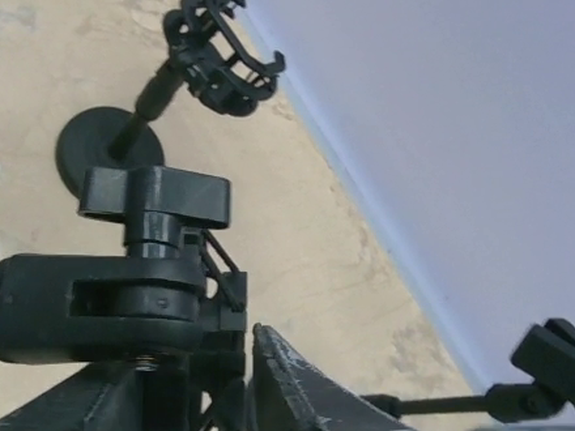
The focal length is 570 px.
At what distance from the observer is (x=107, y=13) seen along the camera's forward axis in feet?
1.999

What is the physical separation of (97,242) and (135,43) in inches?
9.29

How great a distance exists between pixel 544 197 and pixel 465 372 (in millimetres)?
249

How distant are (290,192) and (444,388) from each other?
0.298m

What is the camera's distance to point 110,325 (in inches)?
3.83

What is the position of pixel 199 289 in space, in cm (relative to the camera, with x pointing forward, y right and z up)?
(10.6, -1.7, -1.4)

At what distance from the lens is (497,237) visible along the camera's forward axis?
650 mm

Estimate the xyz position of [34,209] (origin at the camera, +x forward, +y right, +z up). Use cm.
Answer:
(49.5, -23.2, 0.6)

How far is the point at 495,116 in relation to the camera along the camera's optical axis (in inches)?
23.35

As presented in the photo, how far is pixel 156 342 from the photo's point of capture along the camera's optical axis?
0.325 ft

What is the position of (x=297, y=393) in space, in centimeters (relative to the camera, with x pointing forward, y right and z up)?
(9.3, 0.1, -2.9)

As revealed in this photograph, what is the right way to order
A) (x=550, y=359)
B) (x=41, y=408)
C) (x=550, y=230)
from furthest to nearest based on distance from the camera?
(x=550, y=230), (x=550, y=359), (x=41, y=408)

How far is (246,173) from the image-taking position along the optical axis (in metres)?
0.641

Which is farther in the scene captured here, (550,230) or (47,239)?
(550,230)

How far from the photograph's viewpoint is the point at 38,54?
0.547 metres

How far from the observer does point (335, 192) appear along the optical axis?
705 millimetres

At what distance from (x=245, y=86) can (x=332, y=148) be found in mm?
299

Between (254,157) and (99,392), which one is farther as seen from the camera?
(254,157)

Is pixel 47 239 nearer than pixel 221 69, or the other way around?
pixel 221 69

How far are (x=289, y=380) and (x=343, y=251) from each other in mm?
585

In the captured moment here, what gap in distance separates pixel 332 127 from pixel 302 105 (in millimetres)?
47

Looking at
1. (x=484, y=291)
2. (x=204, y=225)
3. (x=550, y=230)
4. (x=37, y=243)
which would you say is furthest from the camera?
(x=484, y=291)

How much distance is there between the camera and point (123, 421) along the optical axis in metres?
0.078
